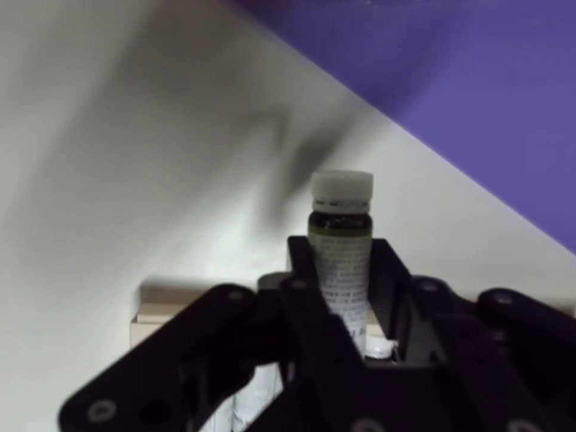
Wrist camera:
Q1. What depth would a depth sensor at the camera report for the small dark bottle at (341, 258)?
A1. Roughly 6.2 in

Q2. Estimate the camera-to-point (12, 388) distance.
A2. Roughly 10.0 in

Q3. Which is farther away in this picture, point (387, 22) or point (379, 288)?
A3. Point (387, 22)

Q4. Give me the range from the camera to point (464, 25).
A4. Roughly 9.9 in

